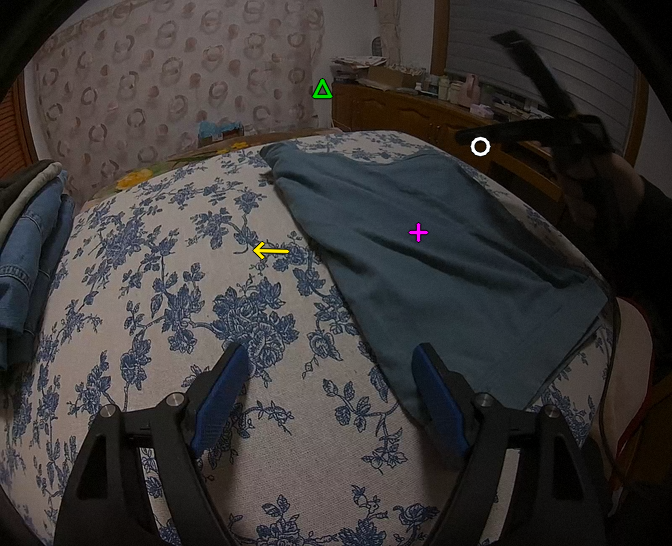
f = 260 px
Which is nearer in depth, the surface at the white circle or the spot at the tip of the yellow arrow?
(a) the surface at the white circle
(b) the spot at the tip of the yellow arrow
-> b
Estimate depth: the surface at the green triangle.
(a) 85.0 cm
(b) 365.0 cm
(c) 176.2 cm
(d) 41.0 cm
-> c
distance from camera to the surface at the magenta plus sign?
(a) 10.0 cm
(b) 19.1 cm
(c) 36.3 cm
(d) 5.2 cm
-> b
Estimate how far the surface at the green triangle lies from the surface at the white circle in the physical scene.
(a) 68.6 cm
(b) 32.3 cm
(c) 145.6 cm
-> c
